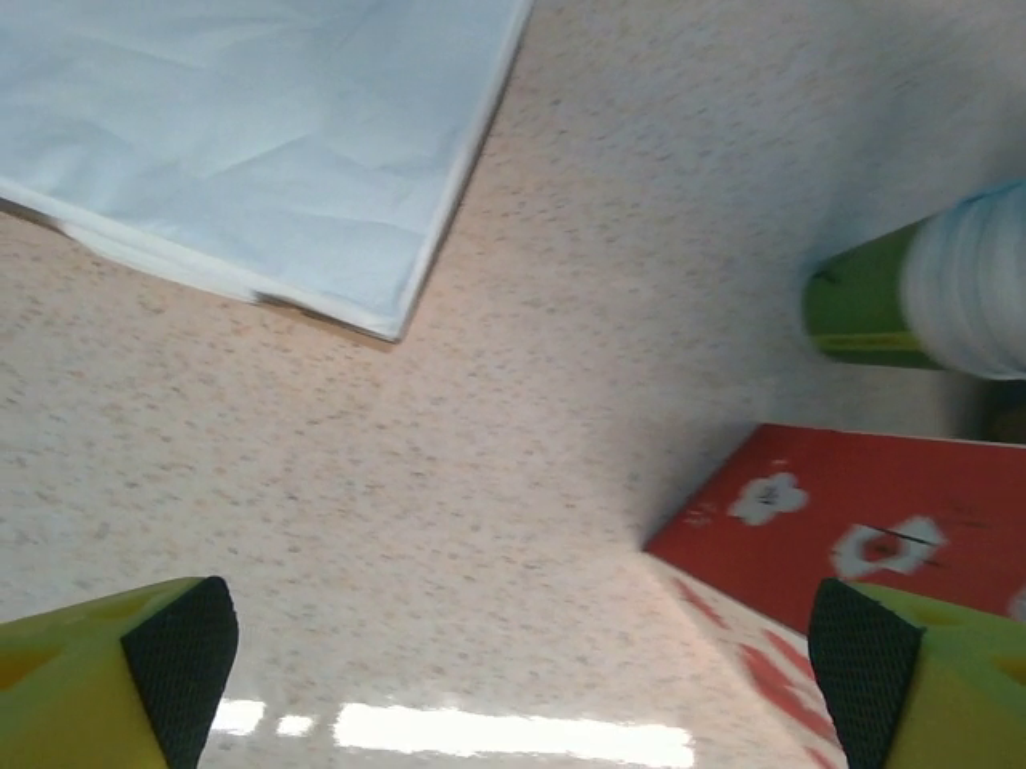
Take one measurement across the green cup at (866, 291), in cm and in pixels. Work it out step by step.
Physical size ≈ 6.4 cm
Endpoints: (862, 245), (874, 363)
Apparent size = sqrt((874 - 862)^2 + (363 - 245)^2) = 119 px
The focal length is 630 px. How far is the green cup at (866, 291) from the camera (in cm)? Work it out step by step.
Distance = focal length * physical size / apparent size = 630 * 6.4 / 119 = 33.9 cm
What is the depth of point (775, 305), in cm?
38.2
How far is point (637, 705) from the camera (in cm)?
35.4
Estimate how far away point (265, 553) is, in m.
0.307
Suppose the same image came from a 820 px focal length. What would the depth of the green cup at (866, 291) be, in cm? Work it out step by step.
Distance = focal length * physical size / apparent size = 820 * 6.4 / 119 = 44.1 cm
